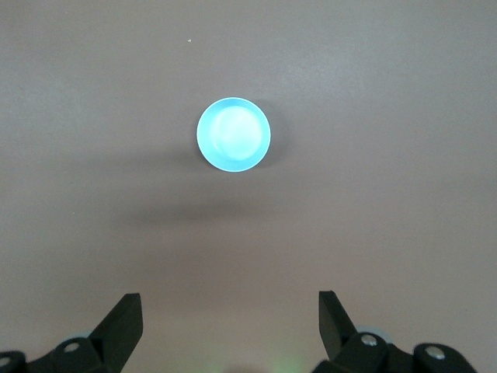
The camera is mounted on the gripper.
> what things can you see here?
a round light blue dish-like object on a plain greyish surface, and two black gripper fingers at the bottom.
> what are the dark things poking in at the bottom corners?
black gripper fingers
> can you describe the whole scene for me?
the camera looks down at a smooth, plain greyish-beige surface with soft shadows and faint reflections. a round, pale blue dish-like object sits alone in the upper middle. two black gripper fingers with metal screws come in from the lower left and lower right.
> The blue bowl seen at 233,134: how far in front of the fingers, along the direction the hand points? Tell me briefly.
379 mm in the pointing direction.
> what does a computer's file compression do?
makes files take up less space
